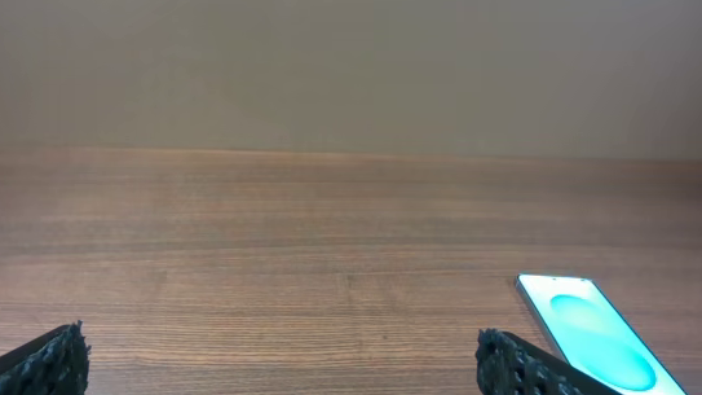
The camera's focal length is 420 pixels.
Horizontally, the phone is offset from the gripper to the right.
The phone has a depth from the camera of 32 cm.
